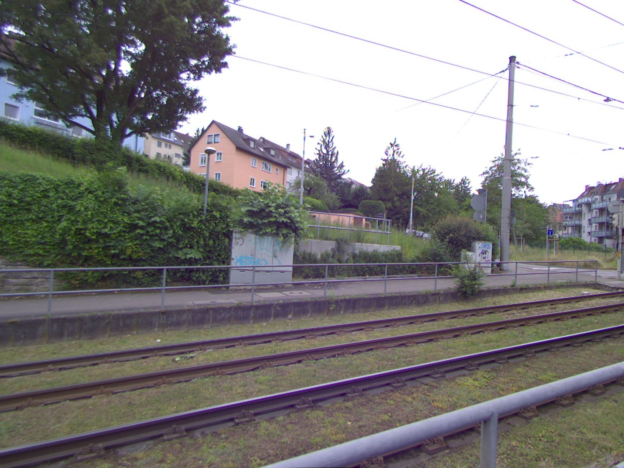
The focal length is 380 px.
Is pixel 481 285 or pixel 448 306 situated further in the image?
pixel 481 285

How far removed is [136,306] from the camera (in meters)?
8.57

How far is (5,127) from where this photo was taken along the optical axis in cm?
2431

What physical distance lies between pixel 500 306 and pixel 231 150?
4659 cm

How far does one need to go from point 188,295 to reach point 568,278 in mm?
15060

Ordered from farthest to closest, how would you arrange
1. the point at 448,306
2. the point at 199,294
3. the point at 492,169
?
the point at 492,169, the point at 448,306, the point at 199,294

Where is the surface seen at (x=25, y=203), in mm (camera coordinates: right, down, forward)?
(-7038, -724, 9979)

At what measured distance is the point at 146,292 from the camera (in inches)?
409

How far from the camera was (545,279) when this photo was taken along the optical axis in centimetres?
1483

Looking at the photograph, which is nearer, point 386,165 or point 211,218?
point 211,218

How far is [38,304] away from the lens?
880 centimetres

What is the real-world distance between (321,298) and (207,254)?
12.5 feet

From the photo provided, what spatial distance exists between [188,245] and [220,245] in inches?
36.7

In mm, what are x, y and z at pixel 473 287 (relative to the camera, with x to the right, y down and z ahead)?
(5372, 1706, 12405)

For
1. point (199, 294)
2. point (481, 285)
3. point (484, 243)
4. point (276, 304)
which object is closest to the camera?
point (276, 304)

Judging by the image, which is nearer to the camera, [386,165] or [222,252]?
[222,252]

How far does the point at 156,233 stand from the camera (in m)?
11.0

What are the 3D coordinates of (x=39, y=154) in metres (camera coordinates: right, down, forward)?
(-15.97, -4.48, 23.76)

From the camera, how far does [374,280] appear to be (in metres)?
13.7

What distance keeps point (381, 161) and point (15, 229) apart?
54.6m

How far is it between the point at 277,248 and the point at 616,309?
10.3 m

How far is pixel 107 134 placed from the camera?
15627 mm

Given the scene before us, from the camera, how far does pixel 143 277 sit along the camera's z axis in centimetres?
1093
